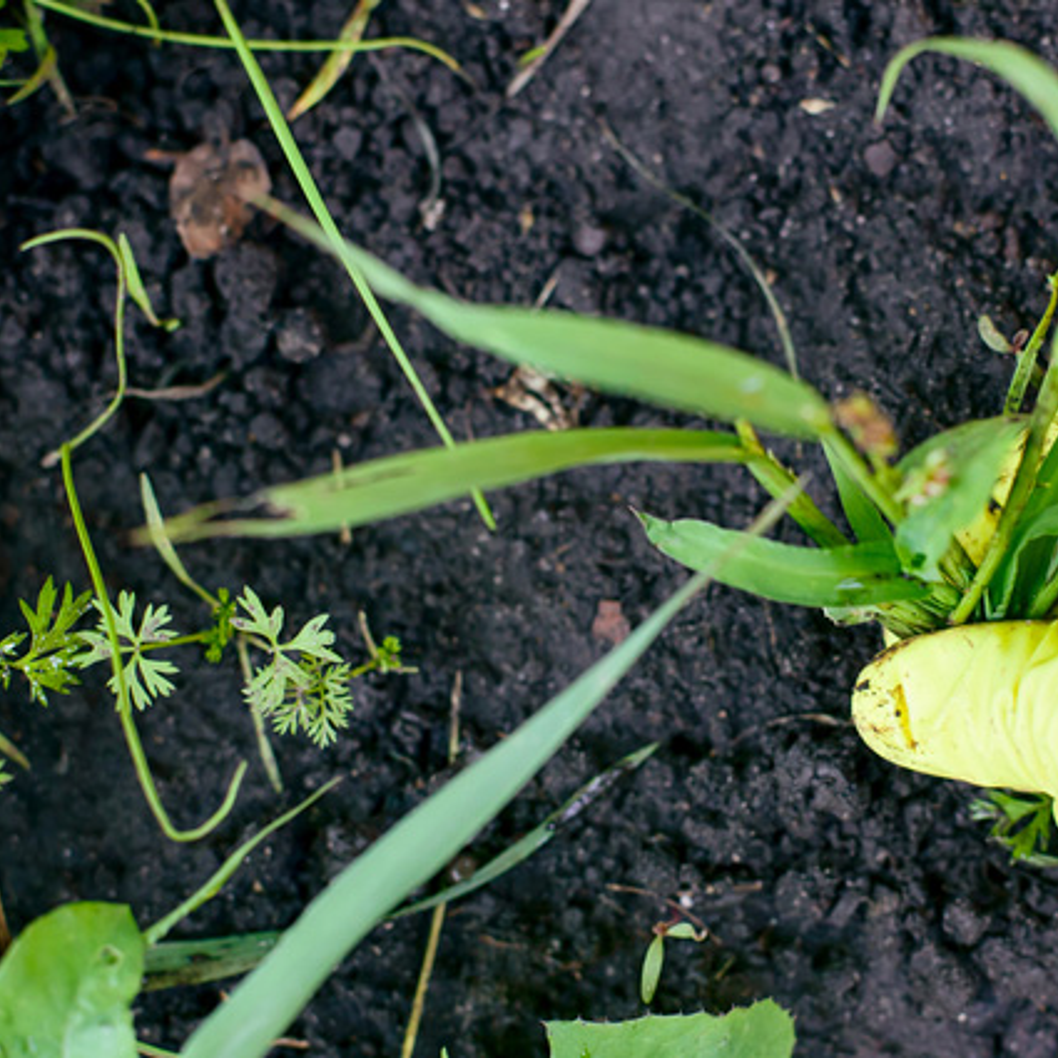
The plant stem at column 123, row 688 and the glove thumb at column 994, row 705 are 18.3cm apart.
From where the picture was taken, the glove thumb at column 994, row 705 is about 29.1cm away.
